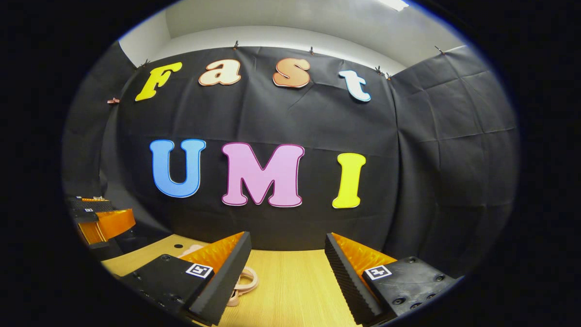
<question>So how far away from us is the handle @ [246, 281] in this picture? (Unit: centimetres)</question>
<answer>It's about 40.3 cm away.</answer>
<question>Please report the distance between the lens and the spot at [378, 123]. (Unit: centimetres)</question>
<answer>The spot at [378, 123] sits about 78.5 cm away.</answer>
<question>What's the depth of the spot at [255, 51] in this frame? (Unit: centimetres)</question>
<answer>It's 69.2 cm away.</answer>
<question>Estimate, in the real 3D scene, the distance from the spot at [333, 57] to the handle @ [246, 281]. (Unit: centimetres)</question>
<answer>Around 153.3 cm.</answer>
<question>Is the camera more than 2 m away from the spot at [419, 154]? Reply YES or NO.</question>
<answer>NO</answer>
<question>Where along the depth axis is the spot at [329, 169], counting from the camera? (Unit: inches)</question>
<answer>That's 27.5 in.</answer>
